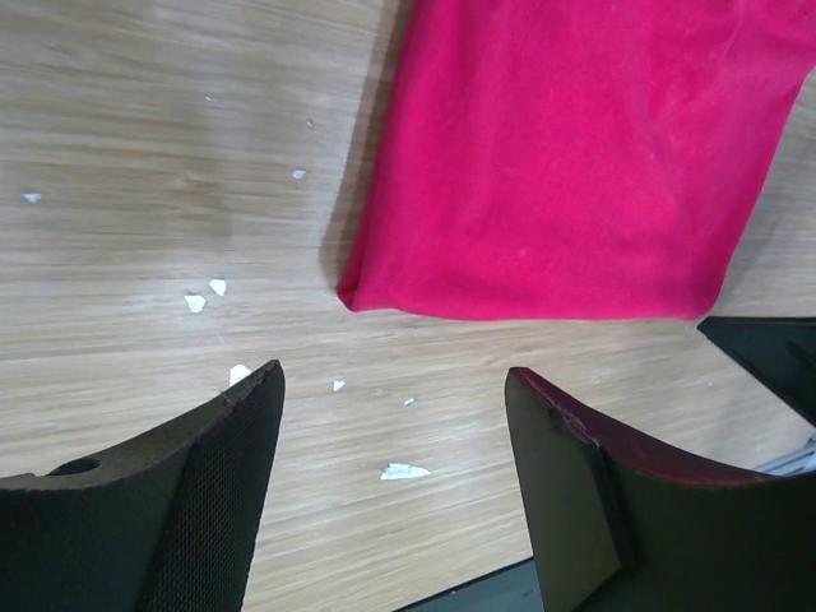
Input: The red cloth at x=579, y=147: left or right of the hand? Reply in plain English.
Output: Measured against the claw, the red cloth at x=579, y=147 lies right.
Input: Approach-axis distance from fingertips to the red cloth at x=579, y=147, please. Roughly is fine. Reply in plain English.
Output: The red cloth at x=579, y=147 lies ahead of the gripper tips, along the gripper axis, by 12 centimetres.
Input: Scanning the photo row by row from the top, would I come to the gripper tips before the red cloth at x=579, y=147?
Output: No.
